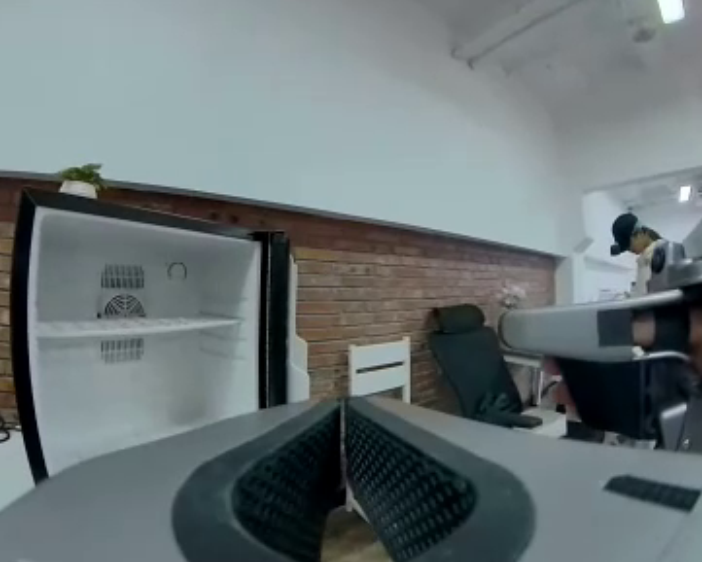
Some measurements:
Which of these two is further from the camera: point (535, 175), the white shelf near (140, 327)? That's point (535, 175).
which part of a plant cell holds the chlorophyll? the chloroplasts
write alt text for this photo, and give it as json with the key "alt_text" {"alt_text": "view past a dark gripper toward an open, empty mini fridge in a room with a brick and white wall"}
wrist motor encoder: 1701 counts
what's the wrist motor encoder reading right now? 1701 counts
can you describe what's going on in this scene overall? a dark gripper is in the foreground of an indoor room with a wall that's brick below and white above. an empty mini fridge stands open on the left with a small plant on top, and there are chairs near the wall. on the right there's a robot arm, with a person in a dark cap further back.
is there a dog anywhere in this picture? no, there's no dog in view.
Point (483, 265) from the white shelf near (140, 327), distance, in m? 2.01 m
